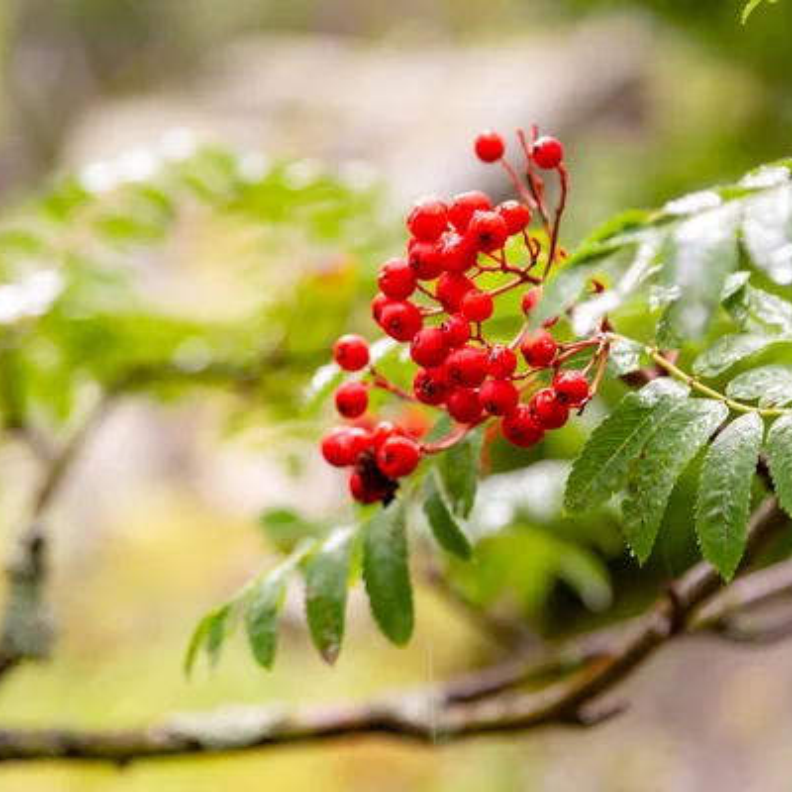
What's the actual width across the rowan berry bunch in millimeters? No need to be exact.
60 millimetres.
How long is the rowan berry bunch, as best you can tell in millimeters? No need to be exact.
100 millimetres.
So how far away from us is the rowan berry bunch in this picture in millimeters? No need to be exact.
358 millimetres.
